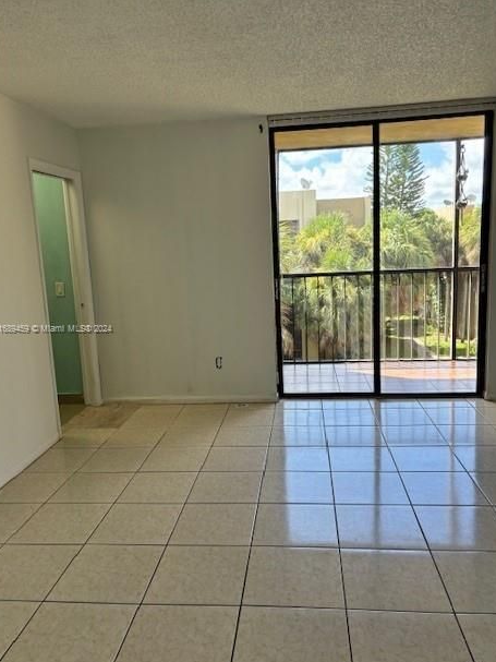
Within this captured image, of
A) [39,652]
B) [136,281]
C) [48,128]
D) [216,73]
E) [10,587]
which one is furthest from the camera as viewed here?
[136,281]

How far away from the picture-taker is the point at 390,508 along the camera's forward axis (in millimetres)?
2407

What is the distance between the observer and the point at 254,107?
3.61m

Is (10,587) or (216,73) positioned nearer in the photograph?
(10,587)

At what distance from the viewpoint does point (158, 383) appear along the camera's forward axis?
4366 millimetres

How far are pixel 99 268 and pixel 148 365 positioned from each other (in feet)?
3.20

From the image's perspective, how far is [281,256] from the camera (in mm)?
4388

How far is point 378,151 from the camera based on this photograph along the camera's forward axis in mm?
3937

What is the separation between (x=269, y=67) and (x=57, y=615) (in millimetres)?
2926

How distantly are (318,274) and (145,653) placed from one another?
3.60 metres

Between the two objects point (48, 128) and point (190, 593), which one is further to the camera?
point (48, 128)

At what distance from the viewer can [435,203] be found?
4244mm

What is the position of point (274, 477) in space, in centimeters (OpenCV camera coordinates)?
(15, 86, 281)

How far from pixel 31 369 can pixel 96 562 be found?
1.59m

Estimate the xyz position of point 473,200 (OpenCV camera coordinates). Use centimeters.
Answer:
(196, -113, 412)

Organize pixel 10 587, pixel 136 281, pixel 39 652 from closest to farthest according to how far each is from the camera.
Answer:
pixel 39 652 < pixel 10 587 < pixel 136 281

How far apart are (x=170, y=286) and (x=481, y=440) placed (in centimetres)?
272

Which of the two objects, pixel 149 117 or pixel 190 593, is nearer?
pixel 190 593

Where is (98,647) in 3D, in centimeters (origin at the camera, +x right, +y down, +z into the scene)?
(-51, 108, 163)

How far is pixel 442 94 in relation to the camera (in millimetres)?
3438

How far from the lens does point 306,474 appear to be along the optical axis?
2.81 m

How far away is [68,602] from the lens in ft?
6.06

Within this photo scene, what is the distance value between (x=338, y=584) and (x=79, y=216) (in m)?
3.47
